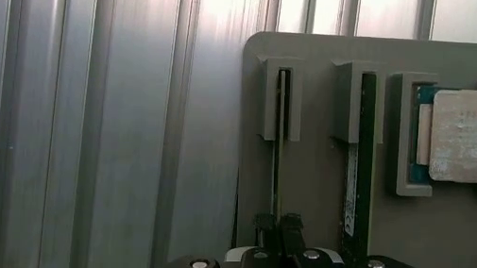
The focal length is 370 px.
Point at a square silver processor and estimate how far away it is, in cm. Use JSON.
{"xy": [473, 127], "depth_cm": 17.3}
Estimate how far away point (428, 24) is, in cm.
19.1
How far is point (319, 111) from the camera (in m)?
0.182
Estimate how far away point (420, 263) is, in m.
0.188
